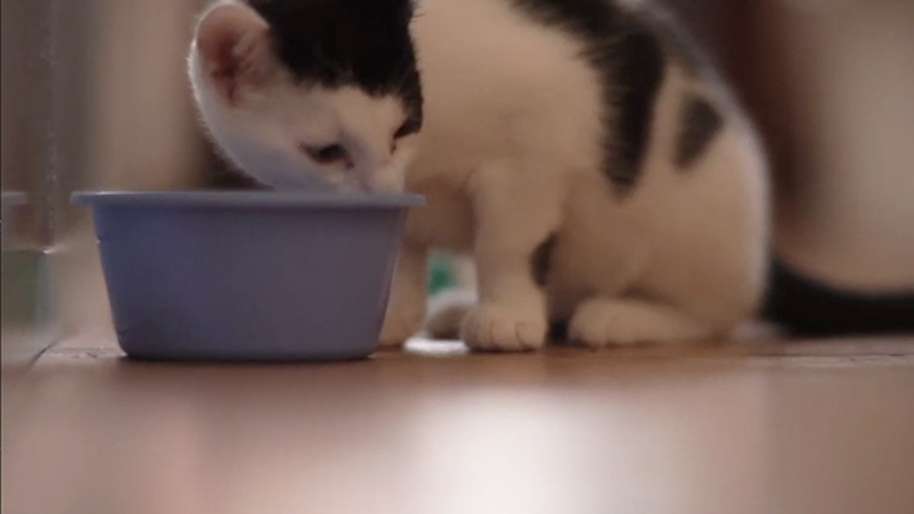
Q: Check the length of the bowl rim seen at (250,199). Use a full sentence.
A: Taking its longest dimension, the bowl rim seen at (250,199) measures about 0.129 m.
